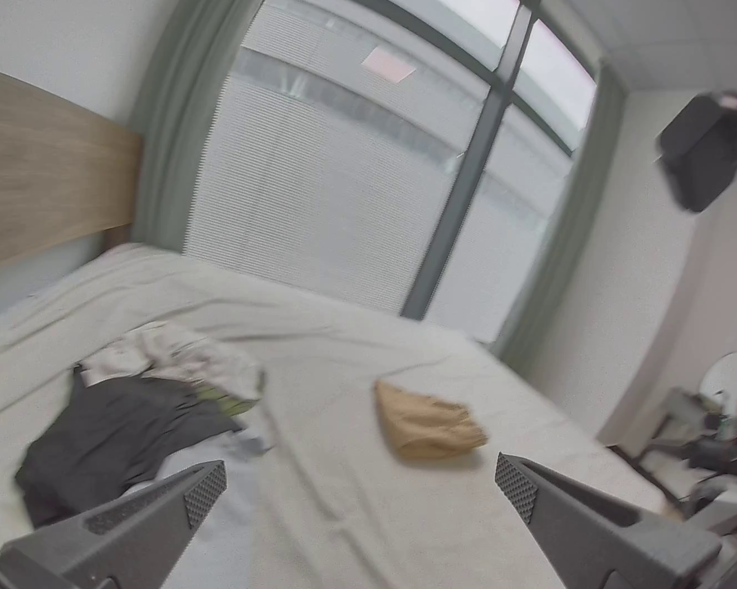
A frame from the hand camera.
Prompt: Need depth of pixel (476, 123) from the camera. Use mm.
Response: 1611 mm

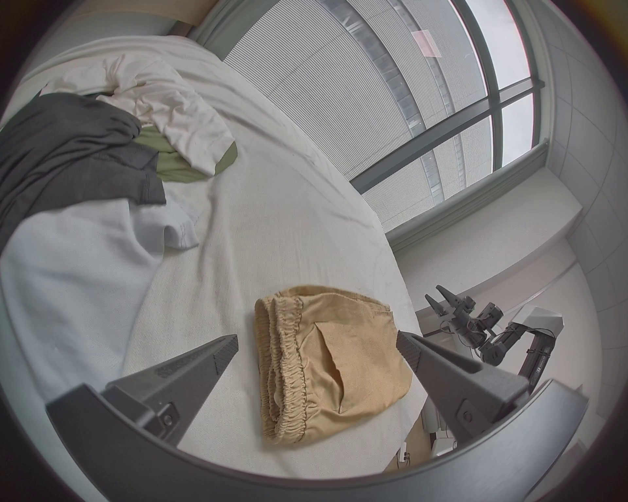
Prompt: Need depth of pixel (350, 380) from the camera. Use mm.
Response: 189 mm

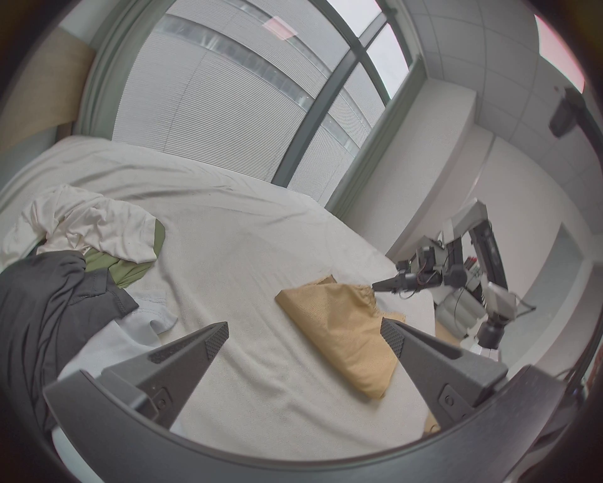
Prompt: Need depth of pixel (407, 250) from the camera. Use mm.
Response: 2230 mm

